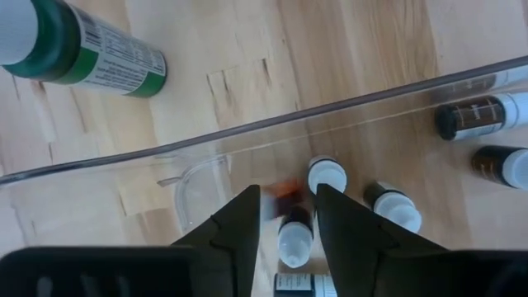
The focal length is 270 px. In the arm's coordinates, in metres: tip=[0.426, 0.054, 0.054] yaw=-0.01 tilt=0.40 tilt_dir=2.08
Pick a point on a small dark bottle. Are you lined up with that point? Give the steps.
Small dark bottle: pixel (294, 235)
Going straight down, the gripper lands at: (301, 182)
Gap right in the picture ≈ -0.001 m
Gap up in the picture ≈ -0.022 m
Picture right, in the arm's axes = (cos(yaw), sin(yaw)) = (cos(-0.01), sin(-0.01)) = (1.000, -0.010)
Picture up, in the arm's axes = (-sin(yaw), cos(yaw)) = (0.010, 1.000)
Move = gap right * picture right + gap up * picture up = -0.001 * (1.000, -0.010) + (-0.022) * (0.010, 1.000) = (-0.001, -0.022) m
Goal = tip + move = (0.426, 0.054) + (-0.001, -0.022) = (0.425, 0.032) m
Length of the move = sqrt((-0.001)^2 + (-0.022)^2) = 0.022 m
Lined up (within 0.02 m)? 0.022 >= 0.02, so no
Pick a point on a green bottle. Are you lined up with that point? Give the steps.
Green bottle: pixel (82, 50)
Going straight down, the gripper lands at: (301, 182)
Gap right in the picture ≈ -0.084 m
Gap up in the picture ≈ 0.060 m
Picture right, in the arm's axes = (cos(yaw), sin(yaw)) = (cos(-0.01), sin(-0.01)) = (1.000, -0.010)
Picture up, in the arm's axes = (-sin(yaw), cos(yaw)) = (0.010, 1.000)
Move = gap right * picture right + gap up * picture up = -0.084 * (1.000, -0.010) + 0.060 * (0.010, 1.000) = (-0.083, 0.061) m
Goal = tip + move = (0.426, 0.054) + (-0.083, 0.061) = (0.343, 0.115) m
Length of the move = sqrt((-0.083)^2 + 0.061^2) = 0.103 m
Lined up (within 0.02 m)? 0.103 >= 0.02, so no
